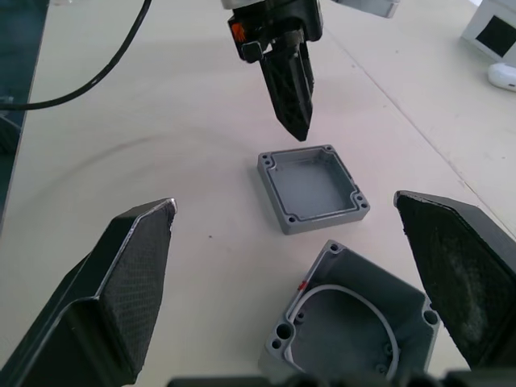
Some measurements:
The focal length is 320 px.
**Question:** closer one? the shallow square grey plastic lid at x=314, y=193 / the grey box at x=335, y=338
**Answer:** The grey box.

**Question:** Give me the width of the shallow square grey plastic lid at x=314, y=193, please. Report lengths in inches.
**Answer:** About 2.8 in.

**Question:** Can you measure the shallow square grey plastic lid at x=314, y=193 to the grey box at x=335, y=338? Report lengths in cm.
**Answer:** About 11.3 cm.

